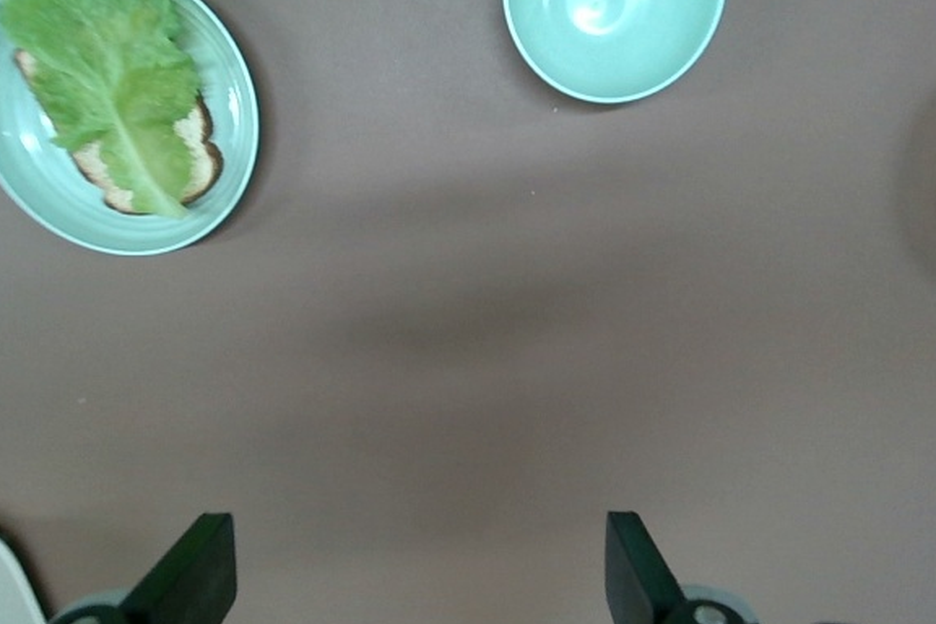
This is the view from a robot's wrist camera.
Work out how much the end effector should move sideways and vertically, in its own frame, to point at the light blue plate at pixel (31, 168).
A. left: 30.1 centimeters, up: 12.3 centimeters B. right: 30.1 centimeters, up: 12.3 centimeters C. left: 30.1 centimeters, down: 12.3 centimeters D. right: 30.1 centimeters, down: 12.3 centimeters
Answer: A. left: 30.1 centimeters, up: 12.3 centimeters
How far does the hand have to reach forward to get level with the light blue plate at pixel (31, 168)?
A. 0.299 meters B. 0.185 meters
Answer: A. 0.299 meters
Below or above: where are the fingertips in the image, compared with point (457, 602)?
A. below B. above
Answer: B. above
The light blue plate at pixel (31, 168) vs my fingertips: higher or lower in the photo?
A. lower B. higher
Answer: B. higher
